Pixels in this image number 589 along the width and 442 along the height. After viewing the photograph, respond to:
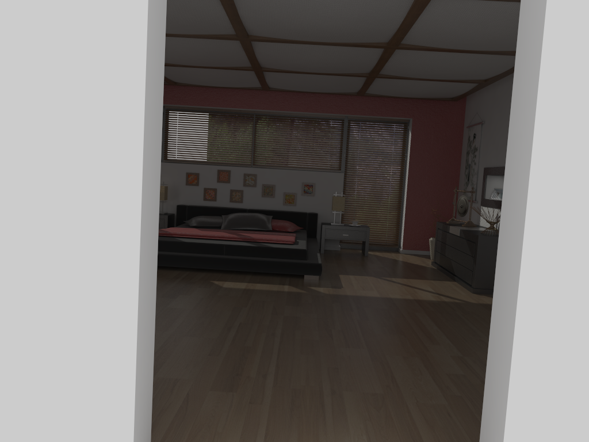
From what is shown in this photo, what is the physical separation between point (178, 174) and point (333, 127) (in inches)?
100

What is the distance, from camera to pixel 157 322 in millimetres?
3677

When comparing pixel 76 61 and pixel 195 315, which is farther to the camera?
pixel 195 315

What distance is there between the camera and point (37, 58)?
1.57 meters

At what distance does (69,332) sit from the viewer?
165 cm

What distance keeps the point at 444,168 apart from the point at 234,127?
335 cm

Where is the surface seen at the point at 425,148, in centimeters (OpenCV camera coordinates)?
(202, -112, 789)

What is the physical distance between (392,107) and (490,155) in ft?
5.96

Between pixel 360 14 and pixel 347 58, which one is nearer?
pixel 360 14

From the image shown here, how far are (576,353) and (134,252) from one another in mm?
1440

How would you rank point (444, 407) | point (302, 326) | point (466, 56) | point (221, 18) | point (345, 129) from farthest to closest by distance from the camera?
1. point (345, 129)
2. point (466, 56)
3. point (221, 18)
4. point (302, 326)
5. point (444, 407)

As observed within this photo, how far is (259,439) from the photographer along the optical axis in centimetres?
212

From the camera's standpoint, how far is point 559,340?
161cm

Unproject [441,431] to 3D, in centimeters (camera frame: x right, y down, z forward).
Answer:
(66, 94, 229)

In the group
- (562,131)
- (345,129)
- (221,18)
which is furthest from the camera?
(345,129)

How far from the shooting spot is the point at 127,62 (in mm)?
1571

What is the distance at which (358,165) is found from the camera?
8.12 meters

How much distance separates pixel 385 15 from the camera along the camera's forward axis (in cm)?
387

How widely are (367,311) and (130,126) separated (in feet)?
10.4

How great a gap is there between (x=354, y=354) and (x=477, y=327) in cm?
133

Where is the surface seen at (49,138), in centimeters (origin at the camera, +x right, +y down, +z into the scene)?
(-77, -26, 160)

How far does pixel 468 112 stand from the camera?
7.67 m
